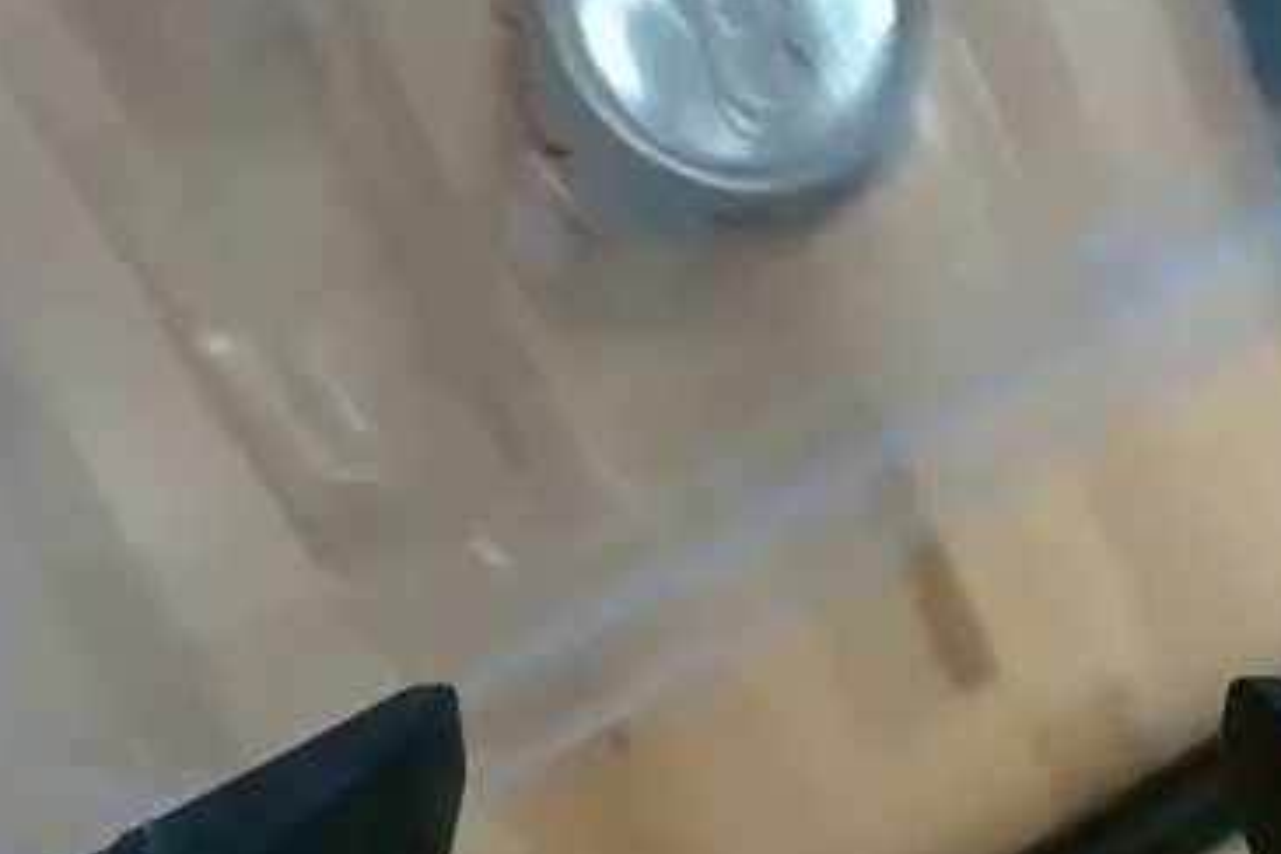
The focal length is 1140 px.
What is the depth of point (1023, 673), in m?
0.31
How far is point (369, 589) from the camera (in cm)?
26.8
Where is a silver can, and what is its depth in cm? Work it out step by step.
Location: (719, 43)
Edges: (519, 87), (915, 87)
Span in the image = 915 - 519 = 396 px
Physical span ≈ 10.0 cm
Distance from the camera = focal length * physical span / span in the image = 1140 * 10.0 / 396 = 28.8 cm
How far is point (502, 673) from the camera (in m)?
0.28
